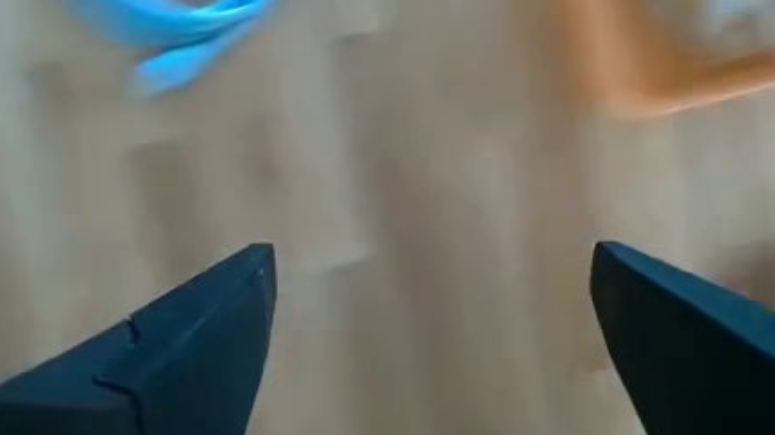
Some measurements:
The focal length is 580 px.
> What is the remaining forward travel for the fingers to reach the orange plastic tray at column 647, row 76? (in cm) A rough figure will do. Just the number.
30
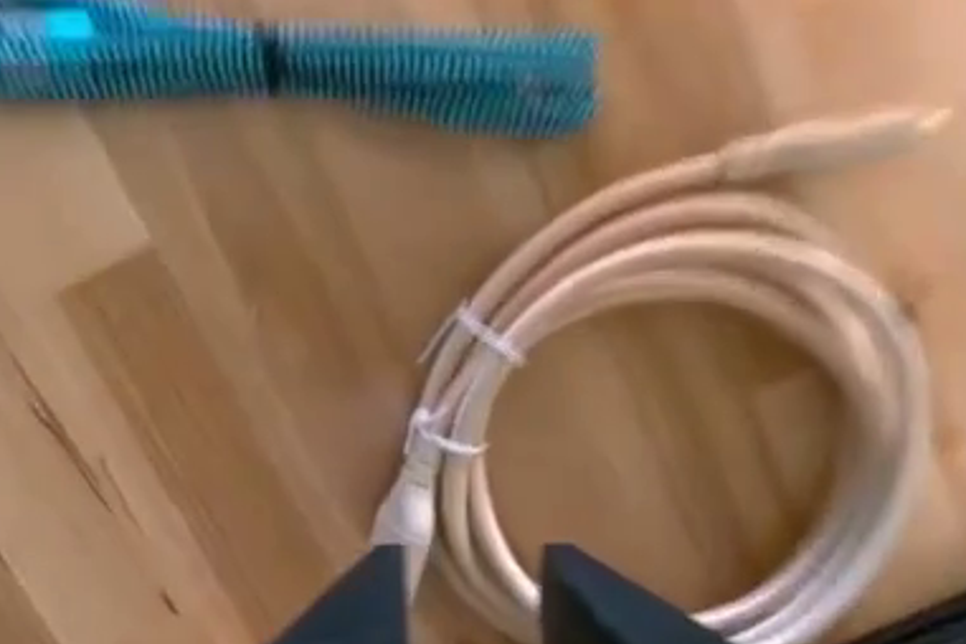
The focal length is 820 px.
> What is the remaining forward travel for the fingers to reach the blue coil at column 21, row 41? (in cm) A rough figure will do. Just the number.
13
